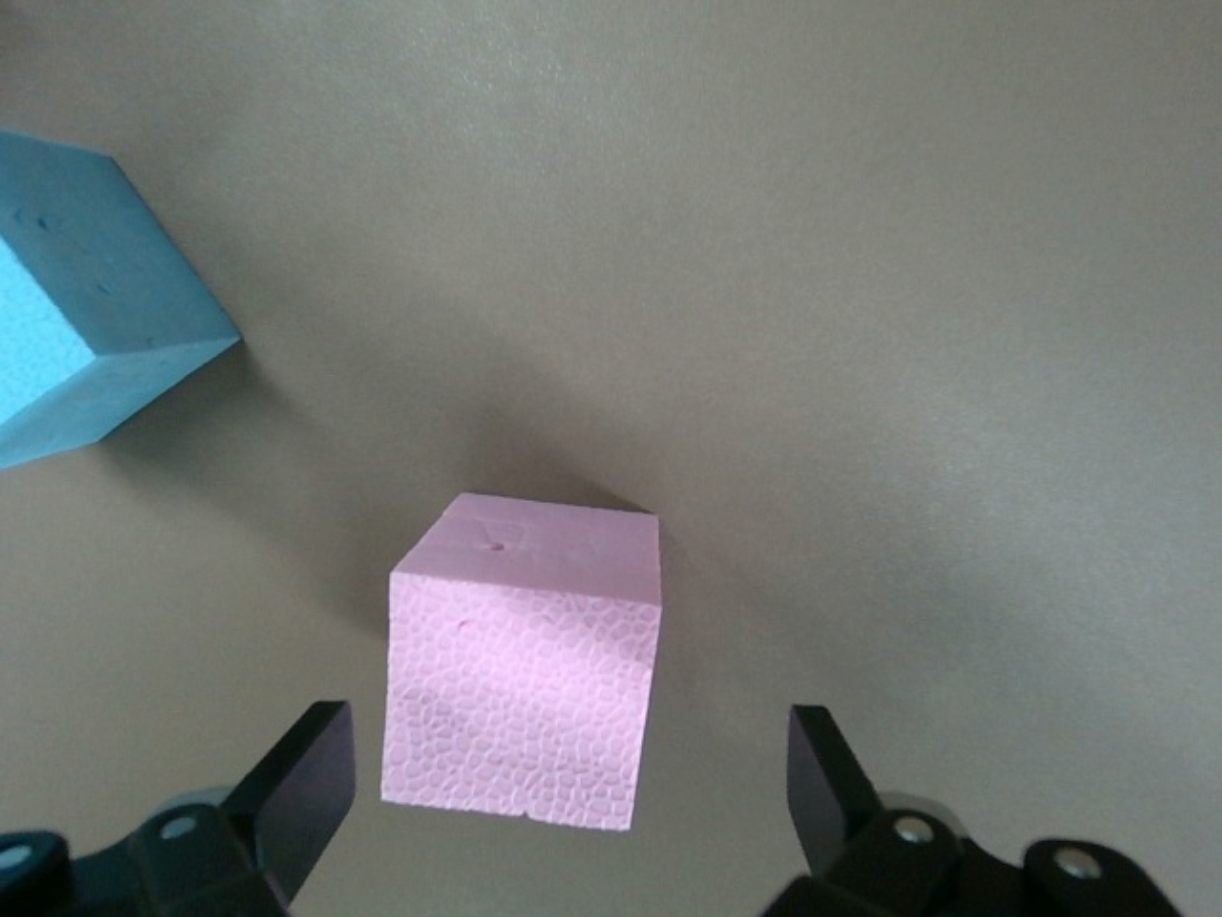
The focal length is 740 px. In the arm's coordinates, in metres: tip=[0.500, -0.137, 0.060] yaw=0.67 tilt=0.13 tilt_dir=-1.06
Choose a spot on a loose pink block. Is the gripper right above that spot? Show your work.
Loose pink block: pixel (526, 669)
Spot straight below the gripper: (572, 730)
Gap right in the picture ≈ -0.010 m
Gap up in the picture ≈ 0.014 m
Picture right, in the arm's axes = (cos(yaw), sin(yaw)) = (cos(0.67), sin(0.67)) = (0.784, 0.621)
Picture up, in the arm's axes = (-sin(yaw), cos(yaw)) = (-0.621, 0.784)
Move = gap right * picture right + gap up * picture up = -0.010 * (0.784, 0.621) + 0.014 * (-0.621, 0.784) = (-0.017, 0.005) m
New position = tip + move = (0.500, -0.137) + (-0.017, 0.005) = (0.483, -0.132) m
Distance to move = sqrt((-0.017)^2 + 0.005^2) = 0.018 m
Lined up (within 0.02 m)? 0.018 < 0.02, so yes
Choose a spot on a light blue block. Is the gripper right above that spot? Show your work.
Light blue block: pixel (77, 308)
Spot straight below the gripper: (572, 730)
Gap right in the picture ≈ -0.106 m
Gap up in the picture ≈ 0.097 m
Picture right, in the arm's axes = (cos(yaw), sin(yaw)) = (cos(0.67), sin(0.67)) = (0.784, 0.621)
Picture up, in the arm's axes = (-sin(yaw), cos(yaw)) = (-0.621, 0.784)
Move = gap right * picture right + gap up * picture up = -0.106 * (0.784, 0.621) + 0.097 * (-0.621, 0.784) = (-0.143, 0.010) m
New position = tip + move = (0.500, -0.137) + (-0.143, 0.010) = (0.357, -0.127) m
Distance to move = sqrt((-0.143)^2 + 0.010^2) = 0.143 m
Lined up (within 0.02 m)? 0.143 >= 0.02, so no
